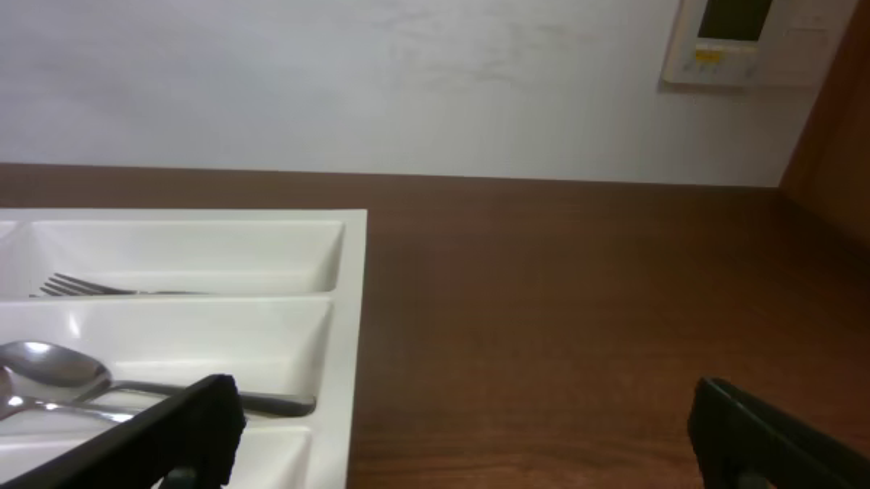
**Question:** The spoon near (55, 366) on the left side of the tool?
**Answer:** Yes.

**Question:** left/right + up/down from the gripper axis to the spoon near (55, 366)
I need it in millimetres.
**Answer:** 251 left, 128 down

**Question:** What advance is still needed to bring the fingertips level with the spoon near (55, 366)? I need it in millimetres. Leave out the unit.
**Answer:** 153

